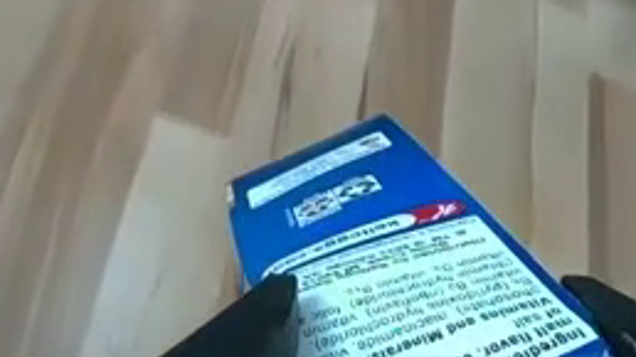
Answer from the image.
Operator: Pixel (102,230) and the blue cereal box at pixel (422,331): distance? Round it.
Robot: 24 cm
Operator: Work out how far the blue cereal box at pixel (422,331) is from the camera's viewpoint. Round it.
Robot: 10 cm
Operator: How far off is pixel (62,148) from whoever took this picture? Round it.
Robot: 32 cm
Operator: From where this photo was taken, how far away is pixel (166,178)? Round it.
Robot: 33 cm
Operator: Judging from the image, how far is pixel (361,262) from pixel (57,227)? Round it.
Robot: 23 cm
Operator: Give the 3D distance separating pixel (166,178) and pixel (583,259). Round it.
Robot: 21 cm
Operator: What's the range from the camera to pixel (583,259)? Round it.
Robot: 40 cm
